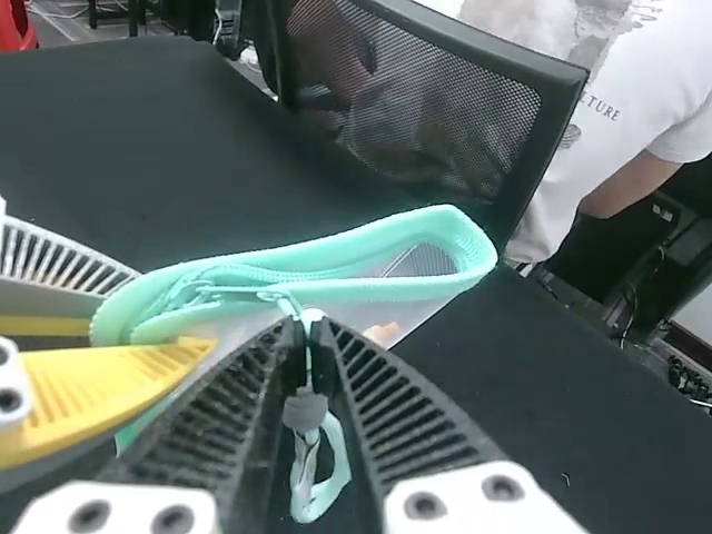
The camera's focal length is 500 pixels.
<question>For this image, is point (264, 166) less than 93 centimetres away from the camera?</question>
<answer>Yes</answer>
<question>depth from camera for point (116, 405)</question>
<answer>Roughly 12.8 centimetres</answer>
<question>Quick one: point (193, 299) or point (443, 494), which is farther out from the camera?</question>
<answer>Point (193, 299)</answer>
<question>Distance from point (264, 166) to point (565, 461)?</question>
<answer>Roughly 36.8 centimetres</answer>
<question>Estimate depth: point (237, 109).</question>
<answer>Roughly 56.5 centimetres</answer>
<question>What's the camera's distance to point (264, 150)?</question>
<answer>Roughly 51.8 centimetres</answer>
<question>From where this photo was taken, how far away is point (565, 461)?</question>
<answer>Roughly 34.5 centimetres</answer>
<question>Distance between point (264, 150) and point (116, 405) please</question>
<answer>Roughly 42.2 centimetres</answer>
